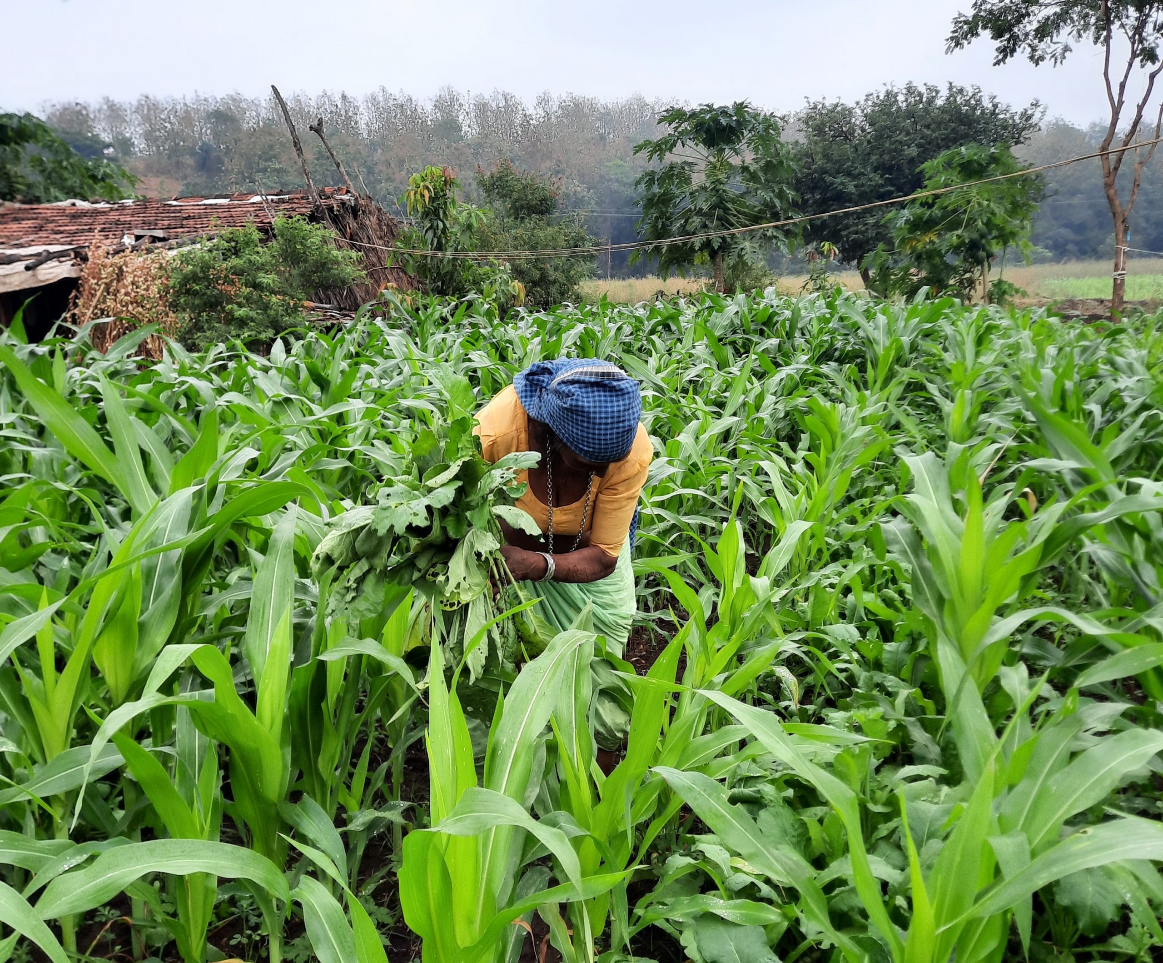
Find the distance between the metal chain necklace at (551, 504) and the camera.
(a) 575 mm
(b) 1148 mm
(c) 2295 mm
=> c
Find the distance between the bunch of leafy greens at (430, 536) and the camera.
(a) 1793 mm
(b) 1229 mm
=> a
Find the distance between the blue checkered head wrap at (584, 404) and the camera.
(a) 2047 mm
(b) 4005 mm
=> a
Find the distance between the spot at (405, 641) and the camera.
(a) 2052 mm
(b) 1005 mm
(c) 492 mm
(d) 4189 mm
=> a
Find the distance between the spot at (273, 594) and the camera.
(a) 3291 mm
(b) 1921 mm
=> b
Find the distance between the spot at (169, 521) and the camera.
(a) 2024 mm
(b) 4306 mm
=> a
